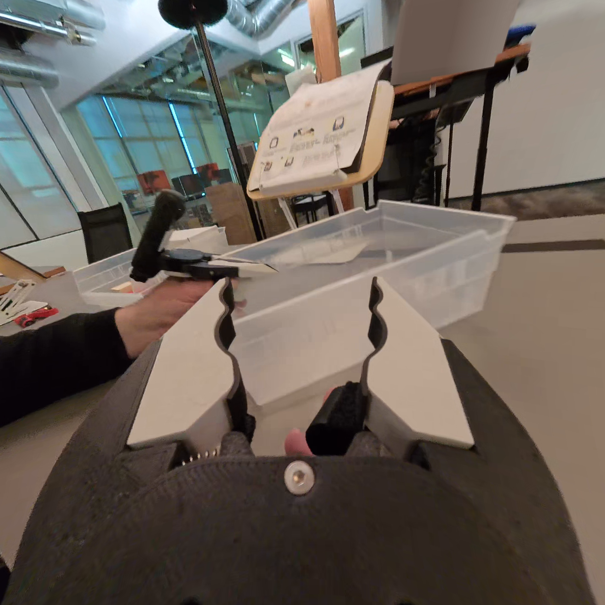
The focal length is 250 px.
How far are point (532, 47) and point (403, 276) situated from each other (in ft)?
15.319

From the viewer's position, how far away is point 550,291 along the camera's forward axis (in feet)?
1.048

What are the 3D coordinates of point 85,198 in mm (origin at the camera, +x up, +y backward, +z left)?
(1832, -4492, 3834)

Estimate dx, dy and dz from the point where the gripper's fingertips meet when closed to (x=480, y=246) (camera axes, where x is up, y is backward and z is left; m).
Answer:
(0.034, -0.071, -0.156)

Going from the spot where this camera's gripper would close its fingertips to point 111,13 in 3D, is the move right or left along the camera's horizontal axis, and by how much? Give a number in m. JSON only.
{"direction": "left", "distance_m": 2.134}

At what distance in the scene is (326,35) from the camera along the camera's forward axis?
7.089ft

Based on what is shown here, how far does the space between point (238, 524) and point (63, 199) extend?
6.093 meters

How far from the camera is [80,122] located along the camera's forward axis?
4.050 m

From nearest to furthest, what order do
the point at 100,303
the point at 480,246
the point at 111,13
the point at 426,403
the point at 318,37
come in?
the point at 426,403
the point at 480,246
the point at 100,303
the point at 318,37
the point at 111,13

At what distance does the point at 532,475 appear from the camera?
5.4 cm

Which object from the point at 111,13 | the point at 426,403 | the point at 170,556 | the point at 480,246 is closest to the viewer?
the point at 170,556

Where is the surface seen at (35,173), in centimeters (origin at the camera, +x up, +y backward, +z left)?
(201.2, -395.8, 416.9)

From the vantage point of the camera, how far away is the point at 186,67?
13.743 feet

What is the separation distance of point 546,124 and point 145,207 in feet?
20.492

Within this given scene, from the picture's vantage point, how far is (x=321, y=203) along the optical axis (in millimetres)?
2166

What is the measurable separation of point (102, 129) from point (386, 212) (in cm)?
602.3

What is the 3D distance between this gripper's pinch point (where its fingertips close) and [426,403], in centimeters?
10.0

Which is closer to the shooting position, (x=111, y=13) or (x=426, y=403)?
(x=426, y=403)

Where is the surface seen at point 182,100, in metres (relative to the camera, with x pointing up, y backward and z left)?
(3.959, -4.964, 2.351)

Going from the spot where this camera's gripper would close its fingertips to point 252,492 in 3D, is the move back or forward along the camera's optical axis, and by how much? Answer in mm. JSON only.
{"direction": "back", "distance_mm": 105}

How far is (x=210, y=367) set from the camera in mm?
78

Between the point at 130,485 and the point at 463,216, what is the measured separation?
12.94 inches

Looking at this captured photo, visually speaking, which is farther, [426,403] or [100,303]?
[100,303]

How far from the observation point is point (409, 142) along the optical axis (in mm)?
1998

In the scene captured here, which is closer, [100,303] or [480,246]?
[480,246]

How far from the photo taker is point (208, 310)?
0.102 m

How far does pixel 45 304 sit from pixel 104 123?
5.120 m
